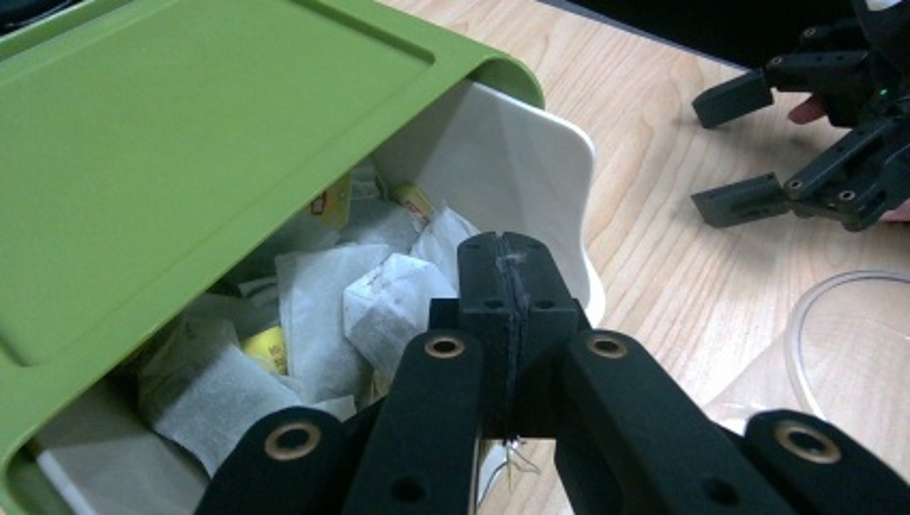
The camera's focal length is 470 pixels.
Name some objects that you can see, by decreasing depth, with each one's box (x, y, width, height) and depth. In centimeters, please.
- clear plastic cup: [706, 270, 204, 209], 21.8 cm
- white tea bag: [350, 157, 34, 45], 20.3 cm
- white tea bag: [341, 200, 78, 53], 19.5 cm
- white tea bag: [410, 206, 69, 86], 17.0 cm
- white tea bag: [236, 275, 43, 32], 16.5 cm
- white tea bag: [343, 253, 112, 127], 15.8 cm
- white plastic container: [32, 82, 573, 431], 15.6 cm
- white tea bag: [273, 373, 83, 48], 15.3 cm
- white tea bag: [277, 245, 114, 161], 15.3 cm
- white tea bag: [137, 315, 163, 159], 13.7 cm
- green plastic lid: [0, 0, 541, 509], 12.0 cm

